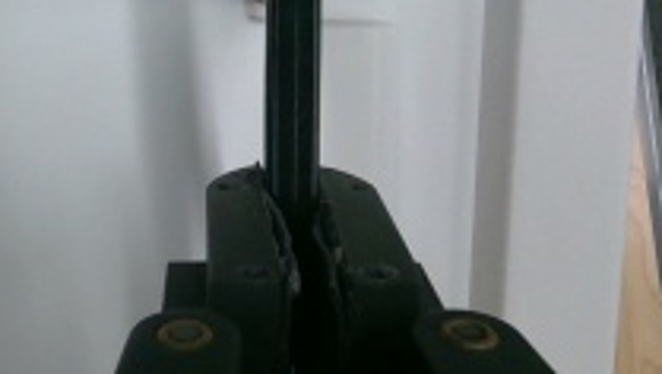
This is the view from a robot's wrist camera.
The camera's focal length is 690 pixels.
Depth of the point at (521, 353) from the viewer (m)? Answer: Depth: 0.072 m.
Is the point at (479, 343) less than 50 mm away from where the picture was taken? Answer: no
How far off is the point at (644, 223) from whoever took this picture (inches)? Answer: 17.0 in.
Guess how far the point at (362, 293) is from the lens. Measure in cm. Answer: About 7.8 cm from the camera.
